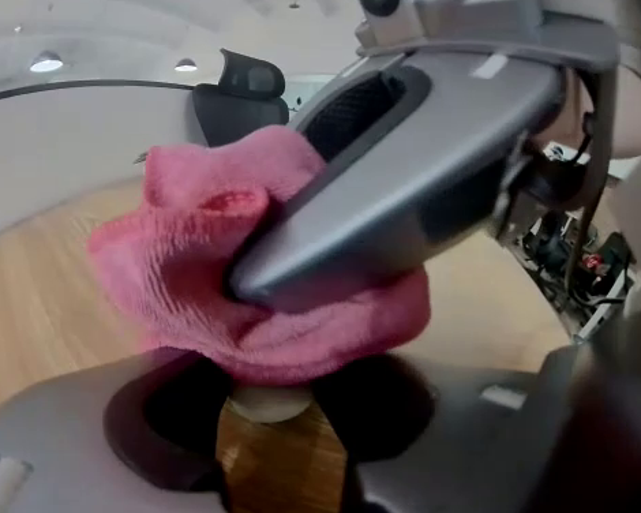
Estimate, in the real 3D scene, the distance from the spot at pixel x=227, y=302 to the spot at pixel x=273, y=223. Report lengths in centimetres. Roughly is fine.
3 cm.

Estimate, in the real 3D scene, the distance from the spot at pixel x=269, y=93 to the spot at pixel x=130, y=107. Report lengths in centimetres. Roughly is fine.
60 cm.

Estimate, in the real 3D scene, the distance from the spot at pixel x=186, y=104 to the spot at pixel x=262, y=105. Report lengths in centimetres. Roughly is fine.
37 cm.

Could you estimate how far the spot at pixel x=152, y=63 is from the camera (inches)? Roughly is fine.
103 in.

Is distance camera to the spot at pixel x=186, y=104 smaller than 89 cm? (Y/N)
Y.

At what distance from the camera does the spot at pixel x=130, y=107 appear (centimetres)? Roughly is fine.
28 cm.

